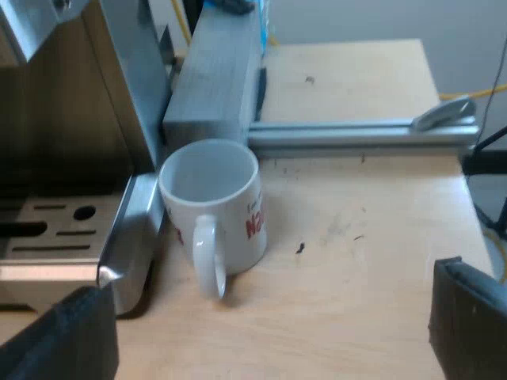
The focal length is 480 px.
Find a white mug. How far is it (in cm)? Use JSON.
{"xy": [215, 205], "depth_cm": 36.6}
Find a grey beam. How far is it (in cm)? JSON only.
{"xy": [215, 79], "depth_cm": 52.6}
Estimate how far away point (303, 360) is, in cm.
36.6
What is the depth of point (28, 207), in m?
0.435
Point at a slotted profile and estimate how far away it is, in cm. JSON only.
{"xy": [357, 135], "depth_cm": 52.0}
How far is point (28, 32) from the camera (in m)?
0.272
